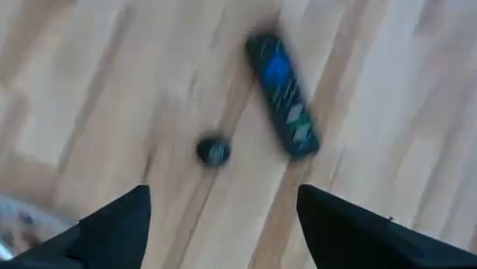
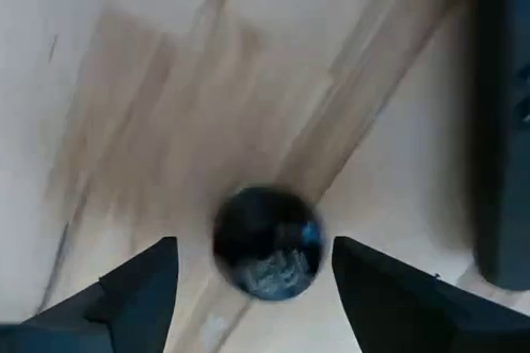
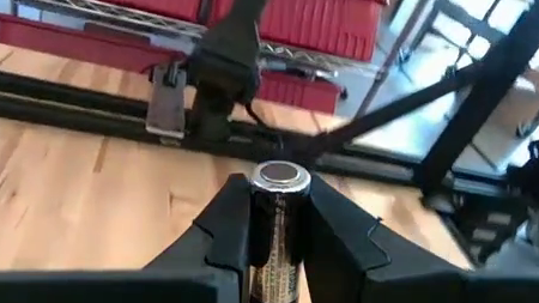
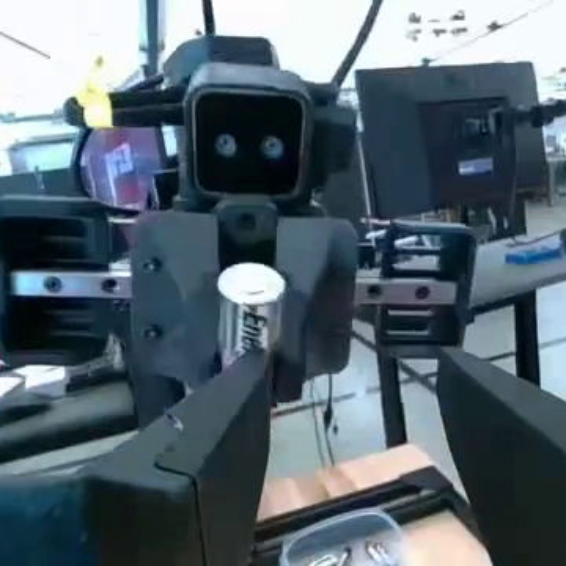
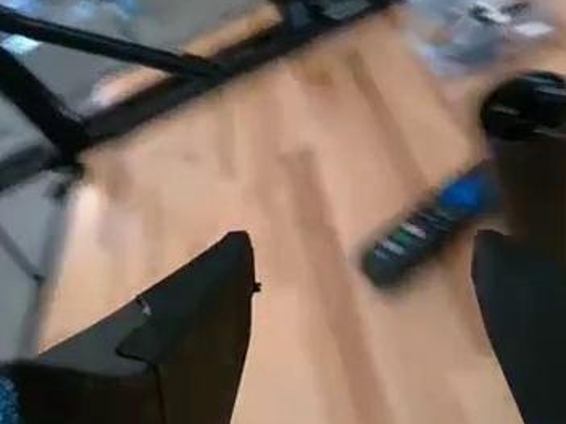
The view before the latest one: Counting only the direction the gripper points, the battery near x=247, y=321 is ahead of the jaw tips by 2.0 cm.
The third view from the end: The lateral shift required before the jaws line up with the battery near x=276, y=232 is 0.2 cm to the left.
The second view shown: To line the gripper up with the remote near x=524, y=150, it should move 7.8 cm to the right and 3.3 cm up.
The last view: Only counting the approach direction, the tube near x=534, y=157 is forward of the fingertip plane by 6.3 cm.
